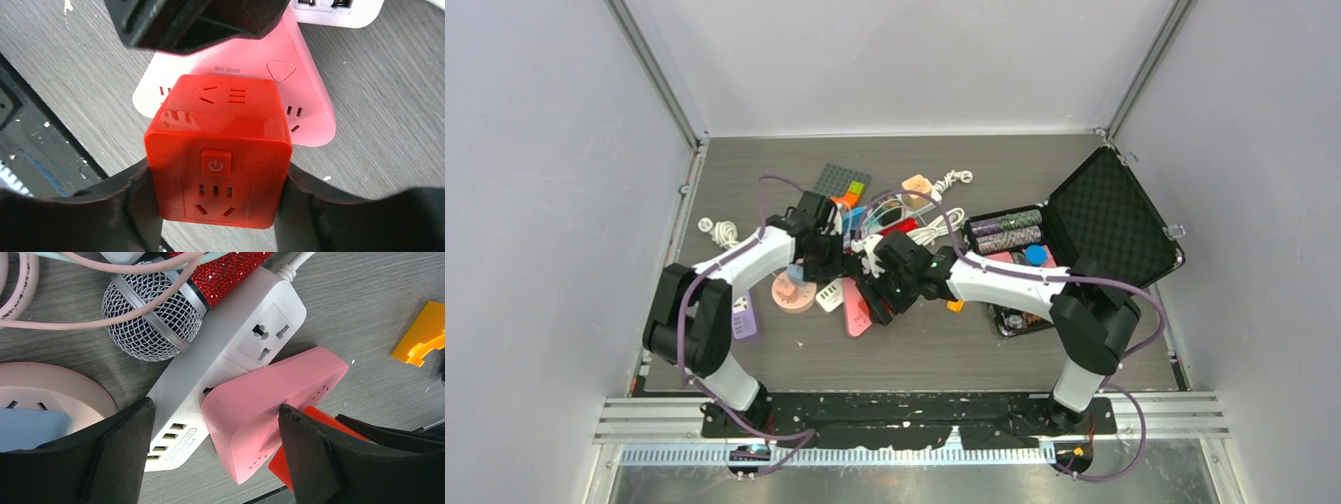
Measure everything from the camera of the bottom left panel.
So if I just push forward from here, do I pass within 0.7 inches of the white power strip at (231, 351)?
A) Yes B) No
B) No
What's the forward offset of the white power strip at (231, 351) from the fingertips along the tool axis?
1.7 centimetres
